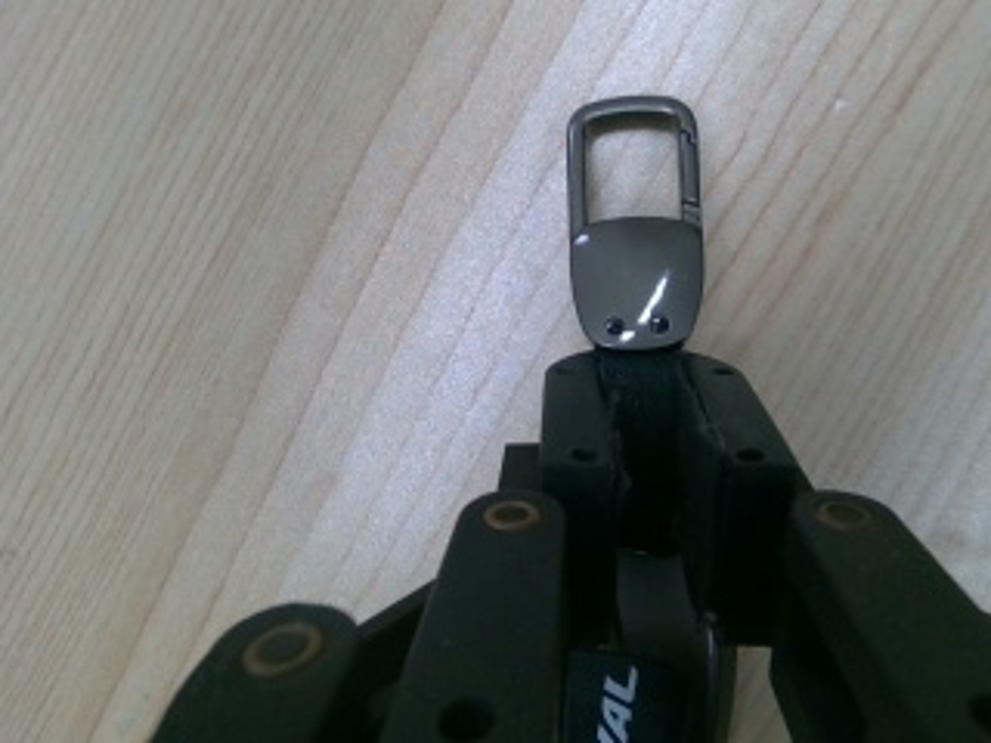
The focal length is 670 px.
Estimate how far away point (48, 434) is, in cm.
13.5
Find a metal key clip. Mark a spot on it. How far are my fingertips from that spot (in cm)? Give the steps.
Where the fingertips would meet: pixel (627, 416), depth: about 11.4 cm
Metal key clip: pixel (636, 255), depth: about 8.7 cm
Forward = object depth - fingertip depth = 8.7 - 11.4 = -2.7 cm
Right of the fingertips: about -0.1 cm
Down from the fingertips: about -2.2 cm
Distance = sqrt(forward^2 + right^2 + down^2) = sqrt((-2.7)^2 + (-0.1)^2 + (-2.2)^2) = 3.5 cm
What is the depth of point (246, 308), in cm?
12.6
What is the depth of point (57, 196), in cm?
12.7
